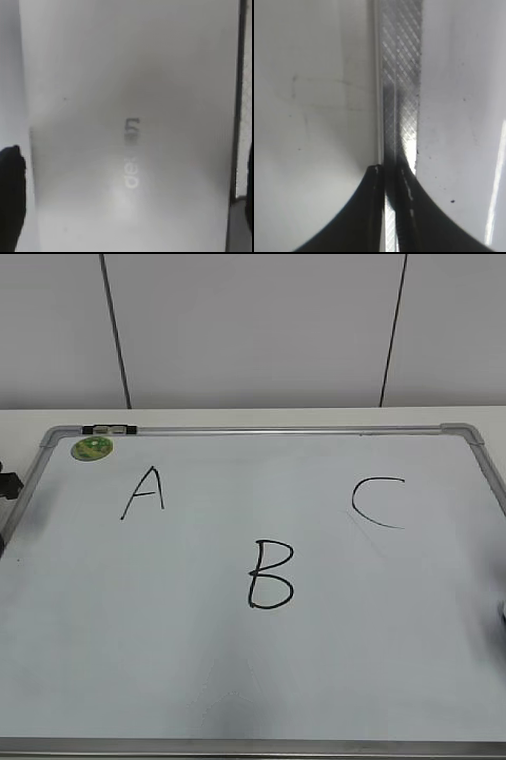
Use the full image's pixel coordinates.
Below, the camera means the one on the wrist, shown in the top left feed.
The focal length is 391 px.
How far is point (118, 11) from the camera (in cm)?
10.8
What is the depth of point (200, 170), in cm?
12.1
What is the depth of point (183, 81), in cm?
11.3
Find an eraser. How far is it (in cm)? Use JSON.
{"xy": [129, 71], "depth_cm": 11.1}
